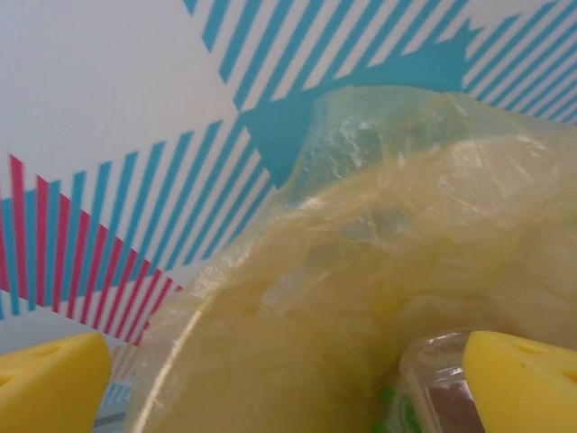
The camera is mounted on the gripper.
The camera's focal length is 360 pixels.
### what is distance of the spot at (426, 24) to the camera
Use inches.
It's about 4.7 inches away.

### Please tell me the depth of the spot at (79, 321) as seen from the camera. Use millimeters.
That's 251 millimeters.

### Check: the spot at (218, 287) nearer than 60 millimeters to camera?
no

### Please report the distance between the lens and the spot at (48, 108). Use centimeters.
Around 12.5 centimeters.

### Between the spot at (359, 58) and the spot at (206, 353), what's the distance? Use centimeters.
About 12.6 centimeters, straight-line.

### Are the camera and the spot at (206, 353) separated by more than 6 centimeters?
yes

